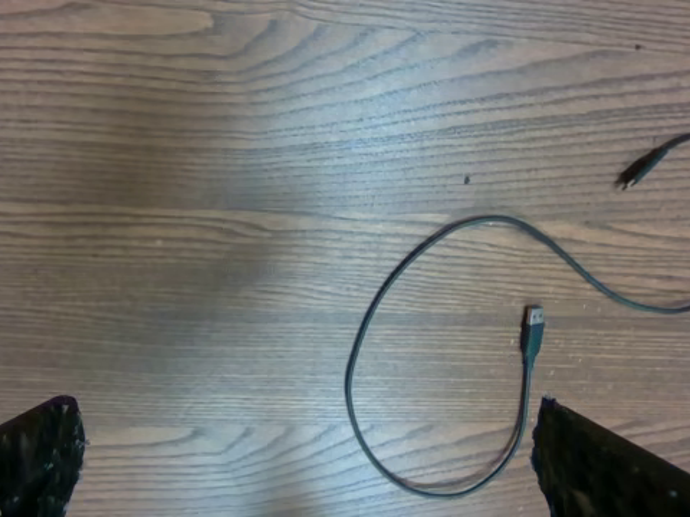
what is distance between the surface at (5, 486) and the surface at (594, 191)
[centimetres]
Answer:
around 37.8 centimetres
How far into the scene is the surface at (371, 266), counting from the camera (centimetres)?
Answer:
around 33.6 centimetres
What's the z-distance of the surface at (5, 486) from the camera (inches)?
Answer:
around 2.7 inches
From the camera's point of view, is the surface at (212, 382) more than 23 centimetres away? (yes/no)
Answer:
yes
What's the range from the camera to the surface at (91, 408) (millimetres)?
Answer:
around 324 millimetres
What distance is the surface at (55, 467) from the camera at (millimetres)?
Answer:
around 82 millimetres
